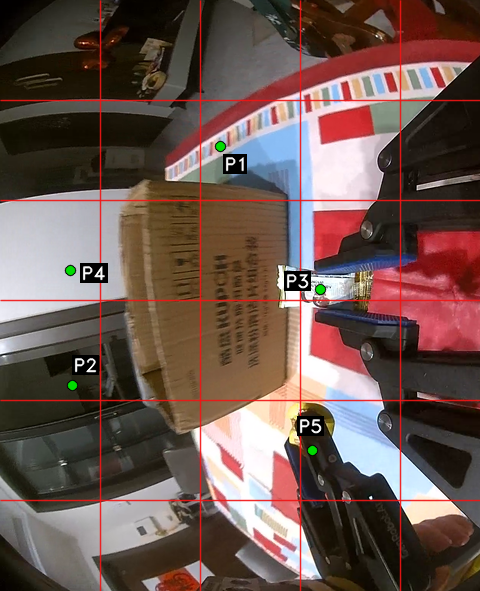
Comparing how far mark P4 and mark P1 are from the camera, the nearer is mark P1.
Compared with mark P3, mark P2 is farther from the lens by two hundred sixty-six centimetres.
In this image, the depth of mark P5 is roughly eleven centimetres.
